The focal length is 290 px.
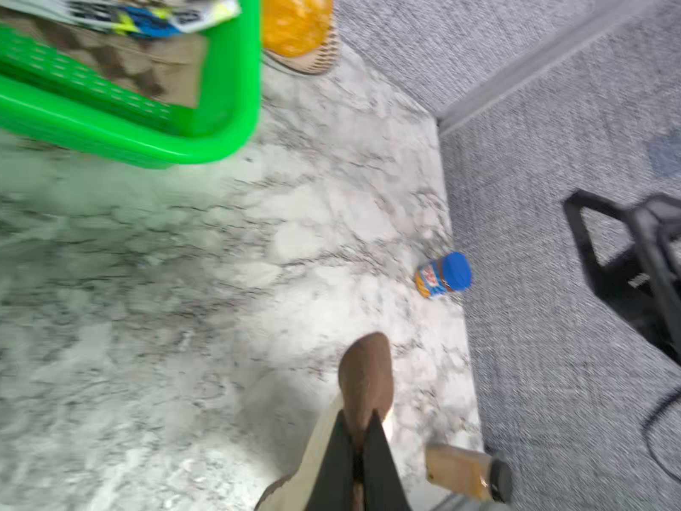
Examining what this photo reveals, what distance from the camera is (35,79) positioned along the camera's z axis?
22.1 centimetres

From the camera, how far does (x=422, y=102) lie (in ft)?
2.25

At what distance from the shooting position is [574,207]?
207 millimetres

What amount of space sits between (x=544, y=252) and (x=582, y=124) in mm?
231

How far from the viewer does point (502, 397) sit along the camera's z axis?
22.23 inches

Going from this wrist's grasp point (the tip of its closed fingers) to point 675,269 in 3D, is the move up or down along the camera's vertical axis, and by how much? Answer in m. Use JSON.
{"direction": "up", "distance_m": 0.047}

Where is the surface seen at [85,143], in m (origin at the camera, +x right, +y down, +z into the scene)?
(-0.176, -0.072, 0.206)

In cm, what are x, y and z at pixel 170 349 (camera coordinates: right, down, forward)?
(-13.9, 7.3, 23.9)

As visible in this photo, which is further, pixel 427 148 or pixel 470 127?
pixel 470 127

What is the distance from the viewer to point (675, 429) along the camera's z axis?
0.39 m

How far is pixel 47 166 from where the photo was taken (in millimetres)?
217

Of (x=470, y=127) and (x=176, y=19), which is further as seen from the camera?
(x=470, y=127)

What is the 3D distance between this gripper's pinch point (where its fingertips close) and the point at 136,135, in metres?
0.19

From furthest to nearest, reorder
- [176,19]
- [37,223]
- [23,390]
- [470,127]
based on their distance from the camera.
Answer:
[470,127]
[176,19]
[37,223]
[23,390]

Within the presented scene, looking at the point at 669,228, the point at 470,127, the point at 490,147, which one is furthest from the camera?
the point at 470,127

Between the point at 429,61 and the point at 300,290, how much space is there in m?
0.55

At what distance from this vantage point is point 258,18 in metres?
0.25

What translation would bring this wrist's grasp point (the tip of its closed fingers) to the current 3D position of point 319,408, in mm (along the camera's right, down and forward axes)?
(-26, 106, 219)

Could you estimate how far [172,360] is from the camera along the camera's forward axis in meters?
0.24

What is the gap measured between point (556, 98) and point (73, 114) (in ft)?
2.40

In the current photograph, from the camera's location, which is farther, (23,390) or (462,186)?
(462,186)

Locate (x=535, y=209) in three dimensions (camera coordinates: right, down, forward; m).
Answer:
(0.392, -0.086, 0.559)

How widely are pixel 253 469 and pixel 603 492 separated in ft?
1.86

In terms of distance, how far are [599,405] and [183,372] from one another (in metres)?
0.62

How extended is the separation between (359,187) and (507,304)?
0.40 meters

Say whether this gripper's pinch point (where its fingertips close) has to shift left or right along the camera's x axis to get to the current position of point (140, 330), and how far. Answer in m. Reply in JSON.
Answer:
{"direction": "left", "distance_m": 0.161}

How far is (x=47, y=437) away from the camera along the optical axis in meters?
0.19
